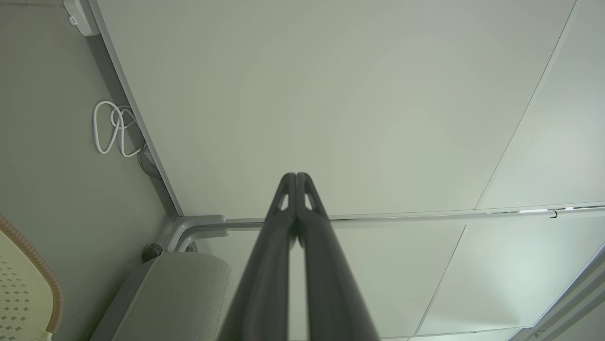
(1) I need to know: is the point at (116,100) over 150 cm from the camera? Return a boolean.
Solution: False
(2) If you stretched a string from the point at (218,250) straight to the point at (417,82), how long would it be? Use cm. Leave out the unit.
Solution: 102.0
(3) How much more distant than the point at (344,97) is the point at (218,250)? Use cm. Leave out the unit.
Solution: 37.2
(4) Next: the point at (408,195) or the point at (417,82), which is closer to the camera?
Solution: point at (417,82)
